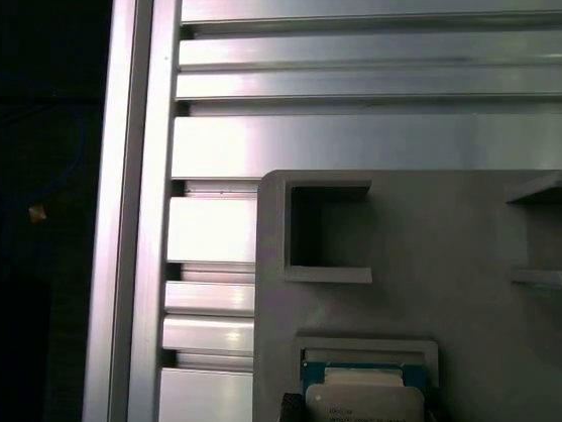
<question>Checking: how far is the spot at 453,235 from my camera right now?
[a] 24.9cm [b] 16.7cm [c] 7.5cm [d] 11.2cm</question>
<answer>b</answer>
<question>Is it the spot at 214,92 or the spot at 353,404 that's farther from the camera?
[a] the spot at 353,404 [b] the spot at 214,92</question>
<answer>b</answer>
<question>Report the depth value at the spot at 144,372.
[a] 18.3cm [b] 12.4cm</question>
<answer>a</answer>
<question>which is deeper the spot at 472,338 or the spot at 126,248
[a] the spot at 126,248 [b] the spot at 472,338</question>
<answer>a</answer>
<question>Estimate depth: the spot at 143,337.
[a] 26.1cm [b] 36.8cm [c] 18.5cm [d] 13.1cm</question>
<answer>c</answer>
